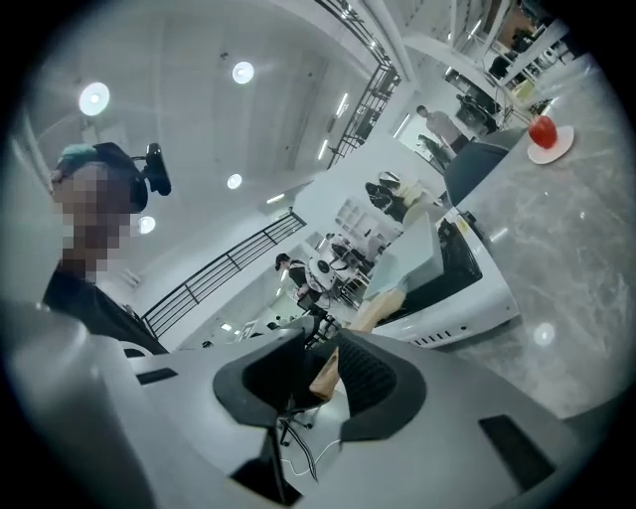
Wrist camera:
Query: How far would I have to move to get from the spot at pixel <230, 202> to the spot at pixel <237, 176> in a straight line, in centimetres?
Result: About 139.6 cm.
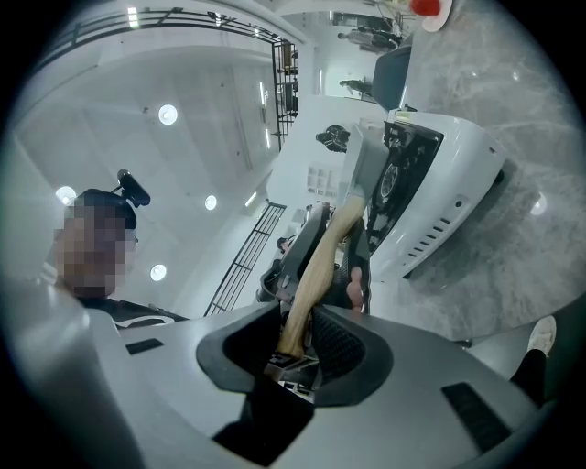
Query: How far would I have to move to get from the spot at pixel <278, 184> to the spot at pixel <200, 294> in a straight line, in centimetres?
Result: About 479.5 cm.
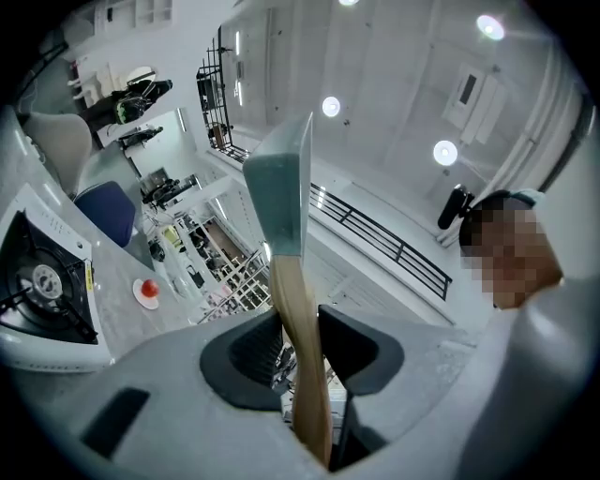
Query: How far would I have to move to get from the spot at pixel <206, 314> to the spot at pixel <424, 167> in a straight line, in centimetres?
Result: About 587.3 cm.
